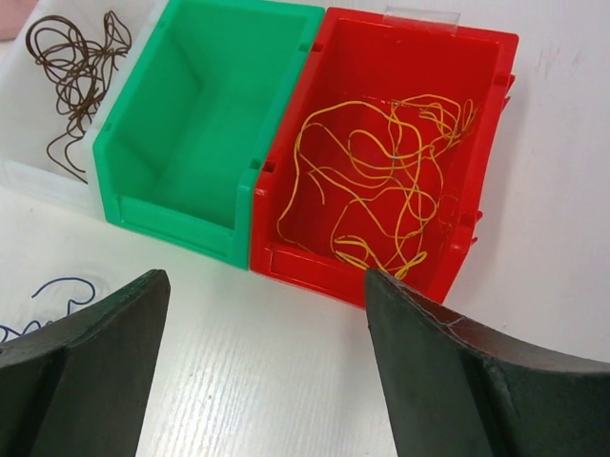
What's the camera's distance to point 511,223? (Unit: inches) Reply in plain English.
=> The distance between the lens and point 511,223 is 11.7 in.
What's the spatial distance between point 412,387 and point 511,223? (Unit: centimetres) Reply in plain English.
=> distance from point 412,387 to point 511,223 is roughly 23.1 cm
